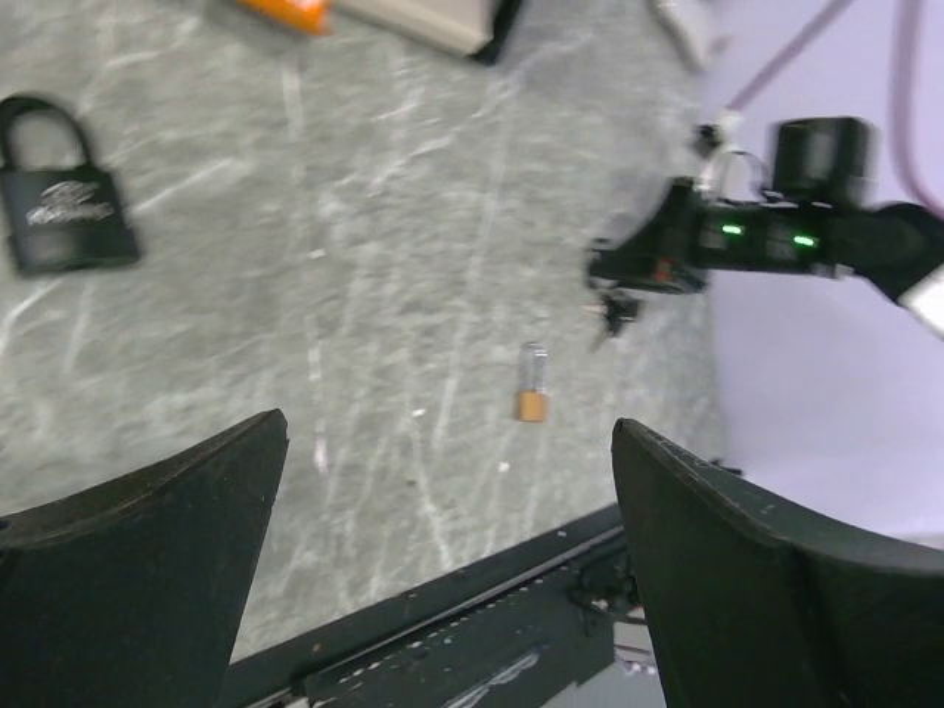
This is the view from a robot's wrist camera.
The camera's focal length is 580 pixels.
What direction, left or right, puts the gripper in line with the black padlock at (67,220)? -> left
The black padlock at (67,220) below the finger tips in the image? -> nope
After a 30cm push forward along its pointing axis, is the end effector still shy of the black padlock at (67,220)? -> nope
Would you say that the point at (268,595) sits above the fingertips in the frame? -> nope
